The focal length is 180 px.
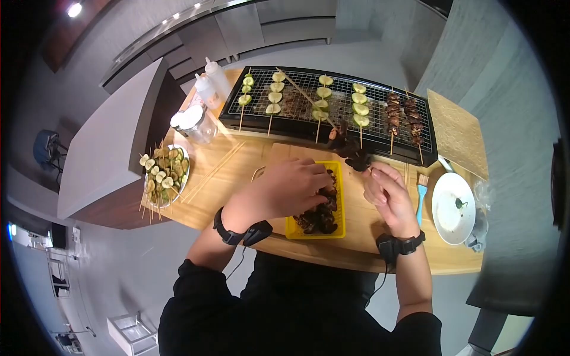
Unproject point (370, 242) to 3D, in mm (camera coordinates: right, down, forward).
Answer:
(192, 133, 373)

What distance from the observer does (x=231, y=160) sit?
48.6 centimetres

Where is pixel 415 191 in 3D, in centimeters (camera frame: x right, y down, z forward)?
(34.8, 1.8, 40.5)

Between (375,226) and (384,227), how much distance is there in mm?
25

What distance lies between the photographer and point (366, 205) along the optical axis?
0.398m

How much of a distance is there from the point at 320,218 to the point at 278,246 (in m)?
0.117

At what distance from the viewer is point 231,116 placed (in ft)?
1.543

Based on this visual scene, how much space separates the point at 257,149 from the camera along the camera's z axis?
1.592 feet

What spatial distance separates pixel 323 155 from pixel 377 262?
0.965ft

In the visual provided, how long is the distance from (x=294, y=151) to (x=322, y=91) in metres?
0.180

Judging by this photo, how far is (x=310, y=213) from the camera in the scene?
371 millimetres

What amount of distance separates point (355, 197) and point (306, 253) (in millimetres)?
173

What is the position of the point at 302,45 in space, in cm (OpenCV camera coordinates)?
(19.1, -168.1, 172.1)

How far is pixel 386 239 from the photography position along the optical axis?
32.7cm

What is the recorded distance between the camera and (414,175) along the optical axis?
0.413m

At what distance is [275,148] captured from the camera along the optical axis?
0.465m

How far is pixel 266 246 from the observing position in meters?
0.392
